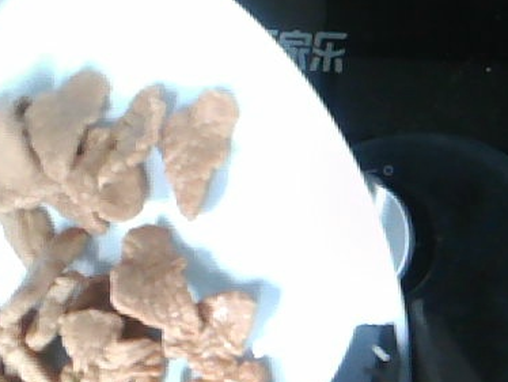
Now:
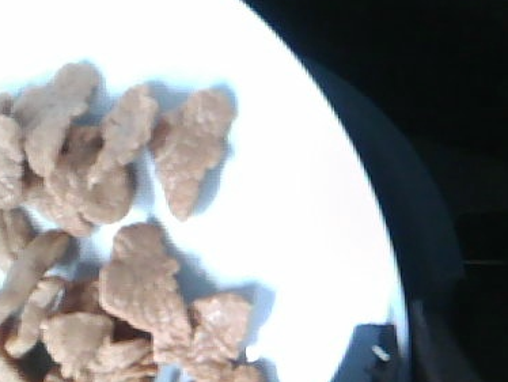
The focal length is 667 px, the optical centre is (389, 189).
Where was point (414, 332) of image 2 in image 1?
on the gripper
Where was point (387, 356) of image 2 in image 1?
on the gripper
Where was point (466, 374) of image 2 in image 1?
on the gripper
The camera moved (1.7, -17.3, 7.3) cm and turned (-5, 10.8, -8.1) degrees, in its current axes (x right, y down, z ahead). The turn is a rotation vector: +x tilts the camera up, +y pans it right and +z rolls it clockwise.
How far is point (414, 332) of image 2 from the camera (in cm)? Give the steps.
Same point in image 1: it moves with the camera, so can't triangulate
Depth ≈ 10.6 cm
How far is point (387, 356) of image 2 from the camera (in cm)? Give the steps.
Same point in image 1: it moves with the camera, so can't triangulate
Depth ≈ 9.8 cm
